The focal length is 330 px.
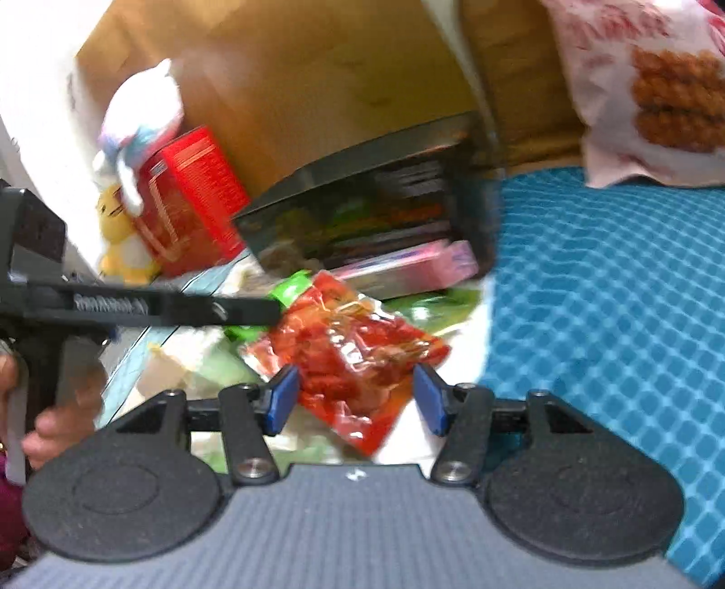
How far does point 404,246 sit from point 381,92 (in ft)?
0.722

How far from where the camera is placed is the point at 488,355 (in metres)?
0.146

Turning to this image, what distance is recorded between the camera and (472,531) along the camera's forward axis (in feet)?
0.128

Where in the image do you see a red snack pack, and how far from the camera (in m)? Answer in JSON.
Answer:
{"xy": [354, 354], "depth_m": 0.141}

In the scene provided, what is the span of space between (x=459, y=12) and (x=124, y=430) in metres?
0.381

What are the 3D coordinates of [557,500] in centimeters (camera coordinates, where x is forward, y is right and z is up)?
(4.1, 3.5, -3.6)

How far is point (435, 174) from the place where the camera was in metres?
0.174

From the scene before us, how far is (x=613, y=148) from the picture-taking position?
188mm

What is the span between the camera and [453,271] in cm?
18.9

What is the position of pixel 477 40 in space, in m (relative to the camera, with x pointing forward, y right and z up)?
(0.242, 0.122, 0.241)

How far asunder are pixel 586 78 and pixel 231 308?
294 mm

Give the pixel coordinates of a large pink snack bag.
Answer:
(657, 91)

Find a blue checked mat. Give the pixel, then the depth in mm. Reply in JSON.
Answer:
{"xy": [612, 317], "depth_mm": 123}

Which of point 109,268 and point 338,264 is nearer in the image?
point 338,264

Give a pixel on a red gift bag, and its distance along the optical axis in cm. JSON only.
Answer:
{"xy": [190, 200], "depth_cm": 41.5}

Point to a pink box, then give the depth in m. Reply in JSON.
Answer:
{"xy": [408, 267], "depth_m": 0.194}

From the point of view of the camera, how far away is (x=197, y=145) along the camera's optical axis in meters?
0.420

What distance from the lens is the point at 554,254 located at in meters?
0.173

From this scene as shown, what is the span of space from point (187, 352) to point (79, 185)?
761 mm

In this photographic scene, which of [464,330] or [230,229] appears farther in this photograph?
[230,229]

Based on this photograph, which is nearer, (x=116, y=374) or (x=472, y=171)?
(x=472, y=171)

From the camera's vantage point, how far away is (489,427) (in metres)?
0.071
